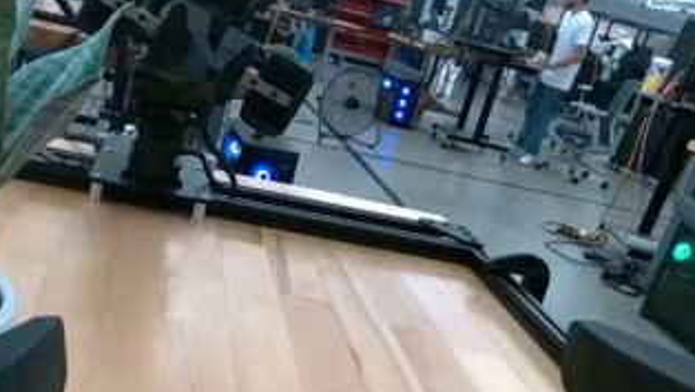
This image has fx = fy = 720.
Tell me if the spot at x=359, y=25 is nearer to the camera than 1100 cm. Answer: Yes
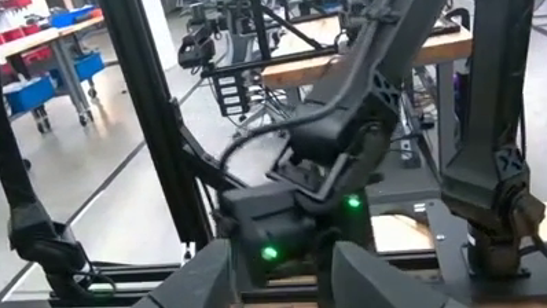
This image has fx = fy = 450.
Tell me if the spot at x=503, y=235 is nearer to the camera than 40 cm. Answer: No
